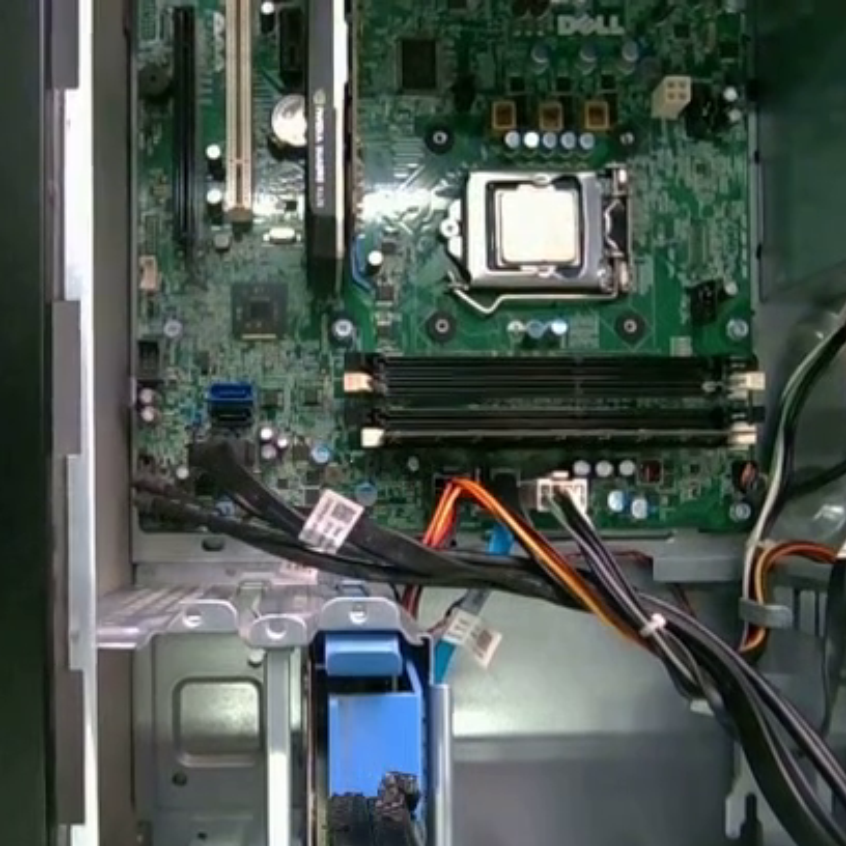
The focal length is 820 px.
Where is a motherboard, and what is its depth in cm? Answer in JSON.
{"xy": [446, 243], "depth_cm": 32.2}
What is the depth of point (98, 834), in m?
0.171
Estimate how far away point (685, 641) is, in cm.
27.0
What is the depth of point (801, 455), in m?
0.334
